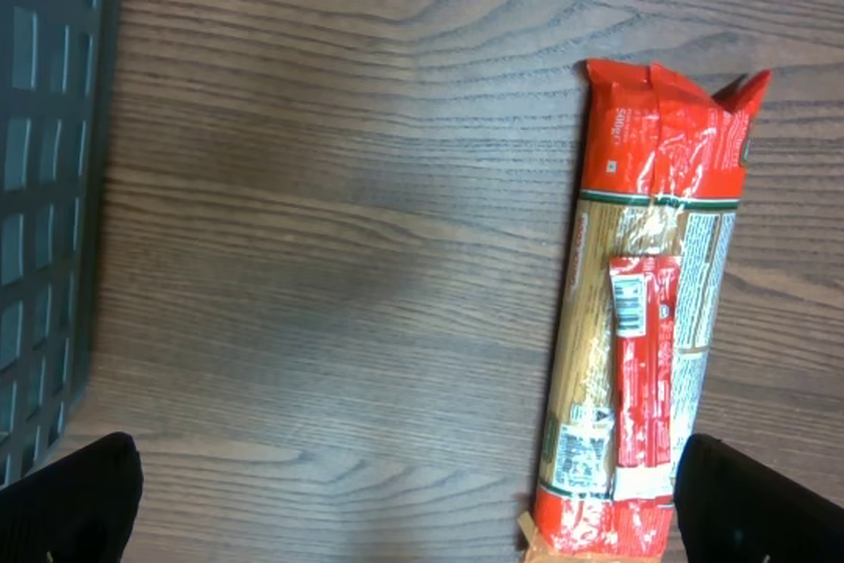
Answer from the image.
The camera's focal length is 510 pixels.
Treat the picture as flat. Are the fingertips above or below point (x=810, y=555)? above
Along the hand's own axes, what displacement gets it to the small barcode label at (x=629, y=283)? 11.6cm to the right / 4.1cm down / 16.1cm forward
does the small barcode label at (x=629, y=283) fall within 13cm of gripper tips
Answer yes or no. no
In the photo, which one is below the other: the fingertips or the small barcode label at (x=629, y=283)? the fingertips
